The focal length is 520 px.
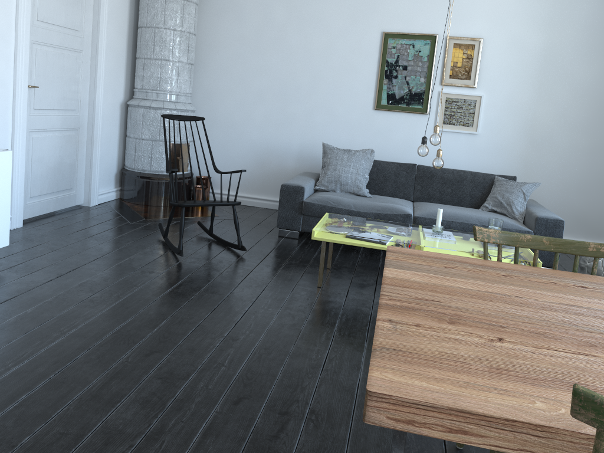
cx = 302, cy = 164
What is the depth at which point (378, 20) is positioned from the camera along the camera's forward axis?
543 cm

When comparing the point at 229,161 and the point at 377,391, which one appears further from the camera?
the point at 229,161

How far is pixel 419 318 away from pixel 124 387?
4.60 feet

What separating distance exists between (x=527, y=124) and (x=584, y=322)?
14.1 ft

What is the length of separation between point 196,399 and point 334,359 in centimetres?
72

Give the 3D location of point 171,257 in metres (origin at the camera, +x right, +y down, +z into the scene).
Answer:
(-0.95, 0.68, 3.78)

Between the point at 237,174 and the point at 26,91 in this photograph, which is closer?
the point at 26,91

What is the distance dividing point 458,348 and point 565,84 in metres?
4.78

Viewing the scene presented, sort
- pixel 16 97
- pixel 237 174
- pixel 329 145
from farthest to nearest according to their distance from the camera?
pixel 237 174 → pixel 329 145 → pixel 16 97

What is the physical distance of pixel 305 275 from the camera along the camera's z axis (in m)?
3.66

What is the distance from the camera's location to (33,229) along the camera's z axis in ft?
13.6

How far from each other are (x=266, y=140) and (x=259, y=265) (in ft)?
7.36

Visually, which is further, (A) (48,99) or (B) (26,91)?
(A) (48,99)

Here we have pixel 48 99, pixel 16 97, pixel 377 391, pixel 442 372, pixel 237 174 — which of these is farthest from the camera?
pixel 237 174

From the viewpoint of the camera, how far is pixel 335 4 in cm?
550

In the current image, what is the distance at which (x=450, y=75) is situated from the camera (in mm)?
5341

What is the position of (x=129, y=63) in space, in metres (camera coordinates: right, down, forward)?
(-1.84, -1.07, 5.53)

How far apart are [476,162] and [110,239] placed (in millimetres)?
3607

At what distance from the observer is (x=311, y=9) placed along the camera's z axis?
556cm

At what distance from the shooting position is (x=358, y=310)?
10.2 ft

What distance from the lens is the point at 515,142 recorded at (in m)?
5.28

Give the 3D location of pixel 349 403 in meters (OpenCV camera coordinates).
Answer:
(0.19, 0.98, 2.13)

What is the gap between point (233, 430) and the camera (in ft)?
6.17
